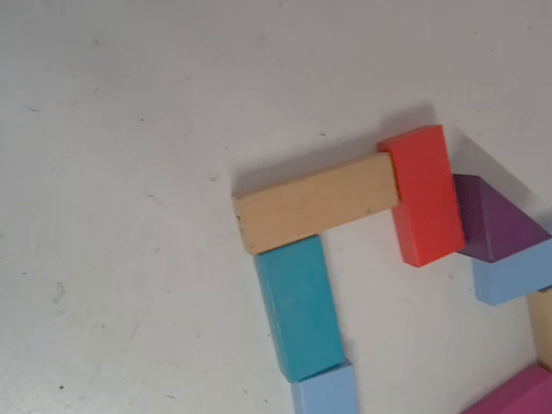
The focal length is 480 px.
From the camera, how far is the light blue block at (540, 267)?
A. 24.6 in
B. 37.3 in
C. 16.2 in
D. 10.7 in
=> D
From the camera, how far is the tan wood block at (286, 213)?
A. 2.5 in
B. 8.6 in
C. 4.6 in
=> B
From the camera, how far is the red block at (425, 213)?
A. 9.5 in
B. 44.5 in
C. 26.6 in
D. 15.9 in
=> A
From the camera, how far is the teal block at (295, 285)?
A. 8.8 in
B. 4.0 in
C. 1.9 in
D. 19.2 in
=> A
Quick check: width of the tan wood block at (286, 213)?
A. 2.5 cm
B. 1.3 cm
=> A
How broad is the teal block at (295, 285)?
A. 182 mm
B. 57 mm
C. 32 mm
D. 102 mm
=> C
